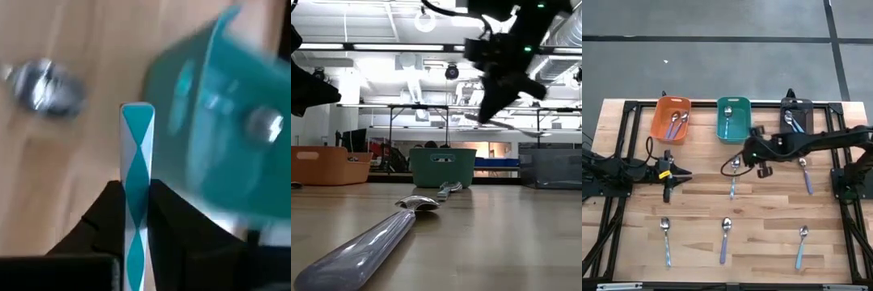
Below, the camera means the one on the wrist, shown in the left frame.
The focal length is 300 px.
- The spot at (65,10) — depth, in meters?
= 0.214
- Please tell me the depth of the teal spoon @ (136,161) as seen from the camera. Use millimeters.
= 94
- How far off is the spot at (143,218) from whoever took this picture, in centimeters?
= 9.1
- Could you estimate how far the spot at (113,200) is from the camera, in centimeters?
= 8.6
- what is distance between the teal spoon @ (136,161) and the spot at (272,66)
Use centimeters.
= 24.1
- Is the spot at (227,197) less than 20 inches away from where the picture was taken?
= Yes.
